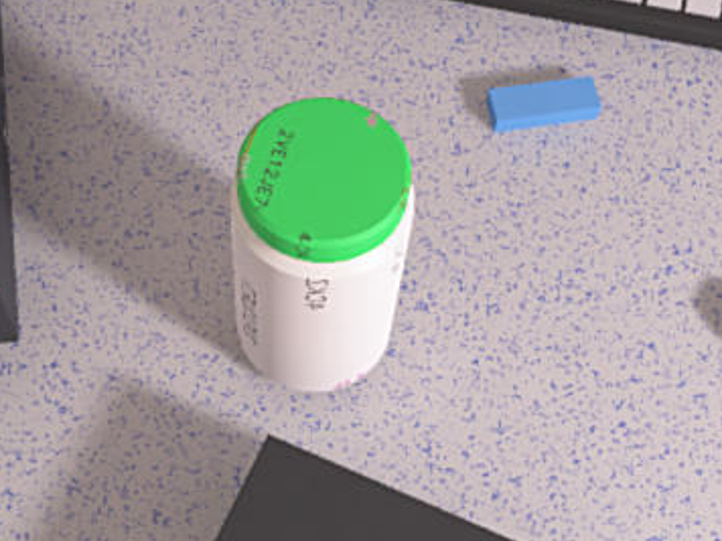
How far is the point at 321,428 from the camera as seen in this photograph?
0.54 metres

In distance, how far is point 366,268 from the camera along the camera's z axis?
0.45m

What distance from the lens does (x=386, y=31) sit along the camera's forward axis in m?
0.64

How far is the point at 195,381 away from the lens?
546 mm

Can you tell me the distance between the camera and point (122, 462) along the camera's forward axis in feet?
1.73

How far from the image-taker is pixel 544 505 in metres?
0.53

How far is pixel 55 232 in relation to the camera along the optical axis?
57.6cm

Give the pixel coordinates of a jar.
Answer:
[319,240]
